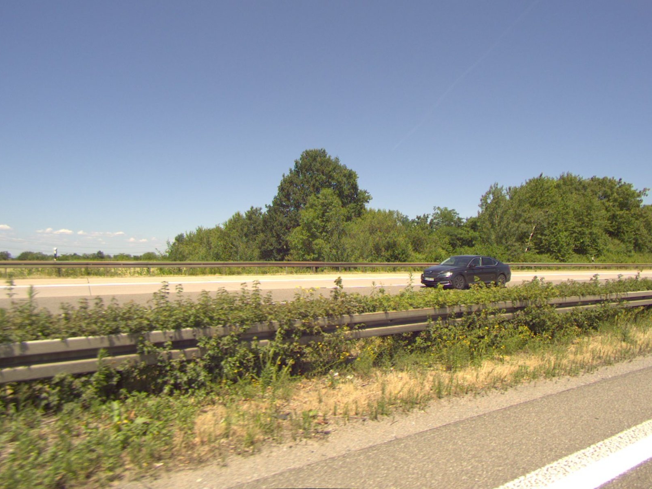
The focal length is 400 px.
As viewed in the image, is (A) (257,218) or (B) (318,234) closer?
(B) (318,234)

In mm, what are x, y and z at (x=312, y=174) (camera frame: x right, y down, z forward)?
(-2053, -10194, 61071)

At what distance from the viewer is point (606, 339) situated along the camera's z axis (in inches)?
266

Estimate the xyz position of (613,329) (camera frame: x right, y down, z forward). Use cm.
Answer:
(531, 150, 756)

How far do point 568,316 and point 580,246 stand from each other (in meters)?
54.0

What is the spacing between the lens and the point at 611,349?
20.4ft

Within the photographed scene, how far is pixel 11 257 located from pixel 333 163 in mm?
47837

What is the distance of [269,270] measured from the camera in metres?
23.9

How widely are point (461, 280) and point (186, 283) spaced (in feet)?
41.3

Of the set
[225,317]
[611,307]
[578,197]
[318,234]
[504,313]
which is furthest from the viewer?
[578,197]

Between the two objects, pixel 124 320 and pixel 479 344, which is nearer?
pixel 124 320

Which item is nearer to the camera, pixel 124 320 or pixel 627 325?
pixel 124 320

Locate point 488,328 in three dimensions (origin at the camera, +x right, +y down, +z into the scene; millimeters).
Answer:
(2377, 1186, 5944)

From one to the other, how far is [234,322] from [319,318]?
995 mm

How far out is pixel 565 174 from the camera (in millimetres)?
63139

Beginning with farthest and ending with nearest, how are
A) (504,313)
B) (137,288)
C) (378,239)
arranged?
(378,239) → (137,288) → (504,313)

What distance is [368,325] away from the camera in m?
4.93

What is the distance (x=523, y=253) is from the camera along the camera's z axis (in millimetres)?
48212

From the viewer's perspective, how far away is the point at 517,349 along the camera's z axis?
19.9 ft

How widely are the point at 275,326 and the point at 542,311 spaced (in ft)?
15.1

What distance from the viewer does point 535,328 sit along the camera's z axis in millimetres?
6777

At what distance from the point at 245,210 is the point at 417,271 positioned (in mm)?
51808

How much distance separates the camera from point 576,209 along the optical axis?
5285 cm
